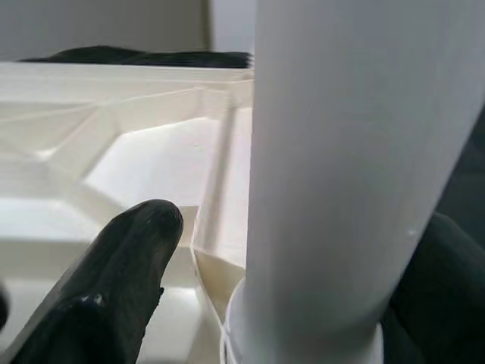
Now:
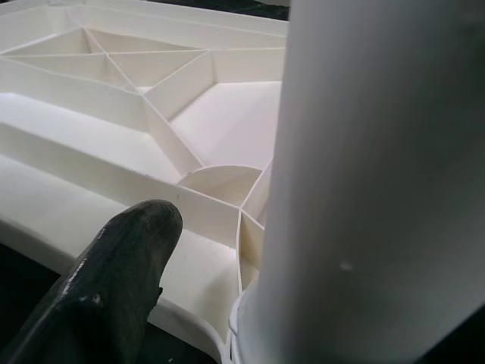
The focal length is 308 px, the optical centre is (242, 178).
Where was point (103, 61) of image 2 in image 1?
out of view
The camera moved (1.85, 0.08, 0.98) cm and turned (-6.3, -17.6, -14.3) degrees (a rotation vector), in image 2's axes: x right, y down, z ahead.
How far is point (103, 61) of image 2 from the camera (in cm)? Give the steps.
In image 1: out of view, so can't triangulate
Depth by eye ≈ 27.4 cm
